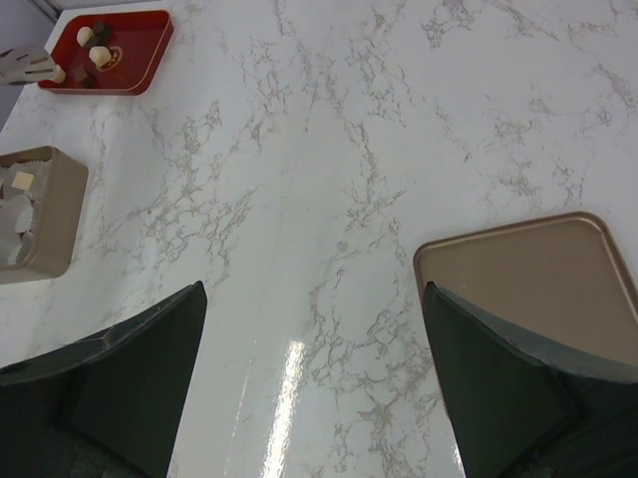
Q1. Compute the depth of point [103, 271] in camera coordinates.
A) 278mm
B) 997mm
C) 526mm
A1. C)

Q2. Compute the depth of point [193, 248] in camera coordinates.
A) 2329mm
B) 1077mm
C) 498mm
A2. C)

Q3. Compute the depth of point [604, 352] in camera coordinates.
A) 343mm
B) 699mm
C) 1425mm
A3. A)

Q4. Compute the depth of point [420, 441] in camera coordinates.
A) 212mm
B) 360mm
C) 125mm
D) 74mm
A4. B)

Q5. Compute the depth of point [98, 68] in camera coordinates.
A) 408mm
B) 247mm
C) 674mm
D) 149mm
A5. C)

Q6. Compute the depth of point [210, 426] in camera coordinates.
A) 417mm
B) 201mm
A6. A)

